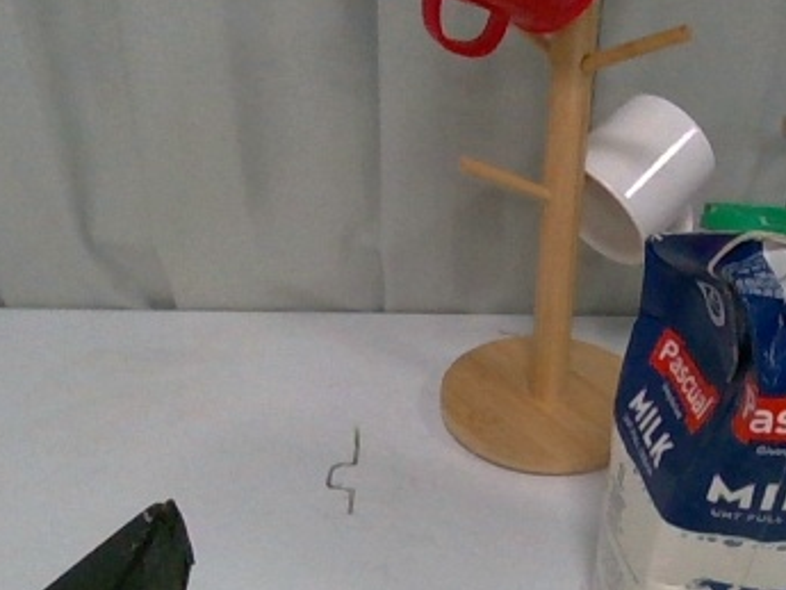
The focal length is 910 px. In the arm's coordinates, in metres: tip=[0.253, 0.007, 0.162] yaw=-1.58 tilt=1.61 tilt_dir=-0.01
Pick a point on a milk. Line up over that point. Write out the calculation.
Milk: at (716, 447)
Where the gripper would land: below the picture
Error right in the picture ≈ 0.078 m
Error up in the picture ≈ 0.160 m
Picture right, in the arm's axes = (cos(yaw), sin(yaw)) = (cos(-1.58), sin(-1.58)) = (-0.009, -1.000)
Picture up, in the arm's axes = (-sin(yaw), cos(yaw)) = (1.000, -0.009)
Move = error right × picture right + error up × picture up = 0.078 × (-0.009, -1.000) + 0.160 × (1.000, -0.009) = (0.159, -0.079) m
New position = tip + move = (0.253, 0.007) + (0.159, -0.079) = (0.412, -0.072) m
Distance to move = √(0.159² + (-0.079)²) = 0.178 m
Lined up before the move (within 0.02 m)? 0.178 ≥ 0.02, so no
